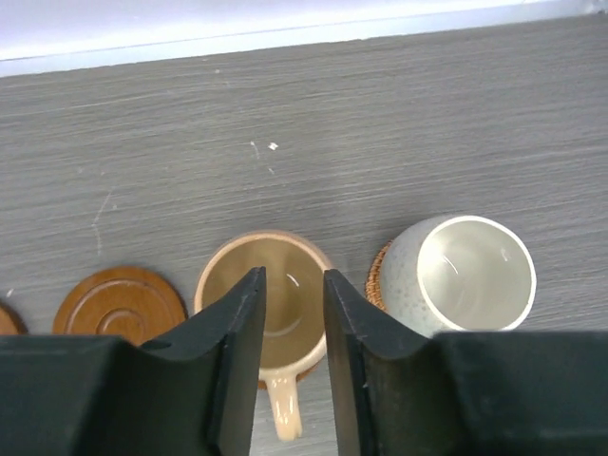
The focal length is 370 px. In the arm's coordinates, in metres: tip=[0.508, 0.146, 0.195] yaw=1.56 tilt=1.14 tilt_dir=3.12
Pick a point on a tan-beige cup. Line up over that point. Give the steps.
Tan-beige cup: pixel (285, 249)
Spot straight below the gripper: (292, 307)
Gap right in the image ≈ -0.005 m
Gap up in the image ≈ 0.033 m
Image right, in the arm's axes = (cos(yaw), sin(yaw)) = (cos(1.56), sin(1.56)) = (0.011, 1.000)
Image up, in the arm's axes = (-sin(yaw), cos(yaw)) = (-1.000, 0.011)
Move = gap right × image right + gap up × image up = -0.005 × (0.011, 1.000) + 0.033 × (-1.000, 0.011) = (-0.033, -0.005) m
New position = tip + move = (0.508, 0.146) + (-0.033, -0.005) = (0.475, 0.141) m
Distance to move = √((-0.033)² + (-0.005)²) = 0.033 m
Lined up before moving (within 0.02 m)? 0.033 ≥ 0.02, so no
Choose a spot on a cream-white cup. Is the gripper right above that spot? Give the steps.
Cream-white cup: pixel (461, 271)
Spot straight below the gripper: (292, 307)
Gap right in the image ≈ 0.140 m
Gap up in the image ≈ 0.029 m
Image right, in the arm's axes = (cos(yaw), sin(yaw)) = (cos(1.56), sin(1.56)) = (0.011, 1.000)
Image up, in the arm's axes = (-sin(yaw), cos(yaw)) = (-1.000, 0.011)
Move = gap right × image right + gap up × image up = 0.140 × (0.011, 1.000) + 0.029 × (-1.000, 0.011) = (-0.027, 0.140) m
New position = tip + move = (0.508, 0.146) + (-0.027, 0.140) = (0.481, 0.286) m
Distance to move = √((-0.027)² + 0.140²) = 0.143 m
Lined up (within 0.02 m)? 0.143 ≥ 0.02, so no
